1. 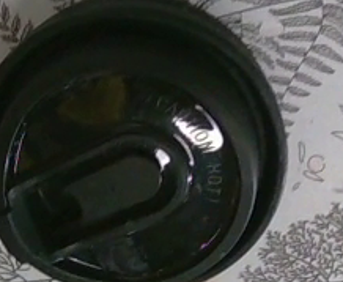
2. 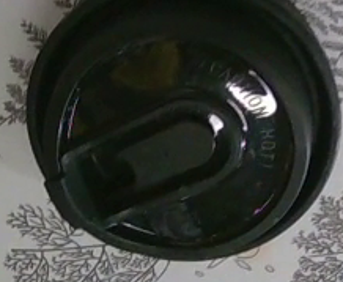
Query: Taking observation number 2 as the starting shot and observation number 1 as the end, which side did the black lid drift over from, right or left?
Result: right
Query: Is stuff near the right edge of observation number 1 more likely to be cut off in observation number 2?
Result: yes
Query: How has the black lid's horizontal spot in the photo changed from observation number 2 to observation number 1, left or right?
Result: left
